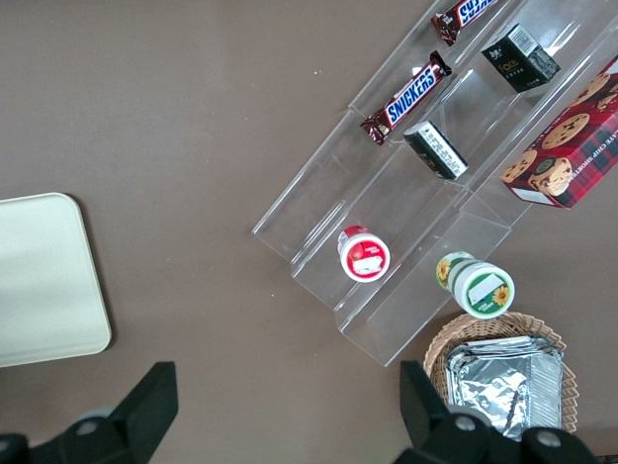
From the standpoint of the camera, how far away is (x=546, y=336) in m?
0.60

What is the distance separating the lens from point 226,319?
63.8cm

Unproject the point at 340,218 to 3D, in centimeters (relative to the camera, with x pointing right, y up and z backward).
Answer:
(4.8, 2.1, -59.8)

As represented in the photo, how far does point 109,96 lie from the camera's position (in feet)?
1.88

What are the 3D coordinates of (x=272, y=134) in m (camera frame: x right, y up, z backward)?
(-0.054, 0.146, -0.585)

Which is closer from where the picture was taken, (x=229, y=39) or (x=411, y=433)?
(x=411, y=433)

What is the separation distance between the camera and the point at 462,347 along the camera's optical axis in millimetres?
612

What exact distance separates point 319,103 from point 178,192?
0.25m

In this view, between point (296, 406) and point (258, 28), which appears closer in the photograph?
point (258, 28)

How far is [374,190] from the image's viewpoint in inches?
23.47

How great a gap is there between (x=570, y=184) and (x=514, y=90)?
0.23m

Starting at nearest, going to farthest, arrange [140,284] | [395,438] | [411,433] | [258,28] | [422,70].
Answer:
[411,433]
[422,70]
[258,28]
[140,284]
[395,438]

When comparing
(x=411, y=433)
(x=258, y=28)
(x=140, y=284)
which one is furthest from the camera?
(x=140, y=284)

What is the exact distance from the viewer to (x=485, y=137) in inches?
22.80

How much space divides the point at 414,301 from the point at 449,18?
375mm

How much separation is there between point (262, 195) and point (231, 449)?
1.444 feet

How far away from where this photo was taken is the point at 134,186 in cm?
59.7

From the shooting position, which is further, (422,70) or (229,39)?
(229,39)

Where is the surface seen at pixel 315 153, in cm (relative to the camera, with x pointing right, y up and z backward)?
(1.0, 11.7, -58.6)

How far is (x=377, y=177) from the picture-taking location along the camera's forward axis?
23.31 inches

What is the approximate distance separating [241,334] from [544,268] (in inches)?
19.75

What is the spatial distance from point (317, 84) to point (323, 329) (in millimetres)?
383

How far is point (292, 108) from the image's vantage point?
578 mm
